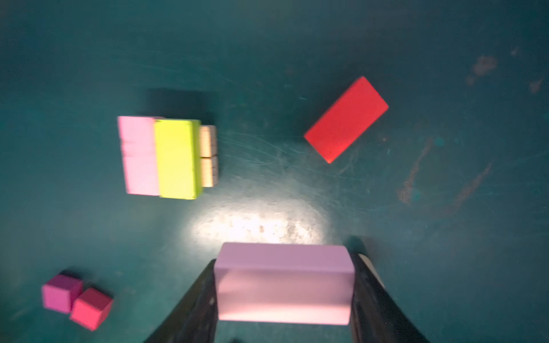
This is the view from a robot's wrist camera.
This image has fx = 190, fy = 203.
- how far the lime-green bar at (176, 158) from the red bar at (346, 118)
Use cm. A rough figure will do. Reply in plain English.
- Estimated: 14cm.
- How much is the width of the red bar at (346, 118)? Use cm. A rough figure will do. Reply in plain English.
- Just about 3cm.
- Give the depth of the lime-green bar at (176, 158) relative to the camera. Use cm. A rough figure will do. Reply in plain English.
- Approximately 15cm.
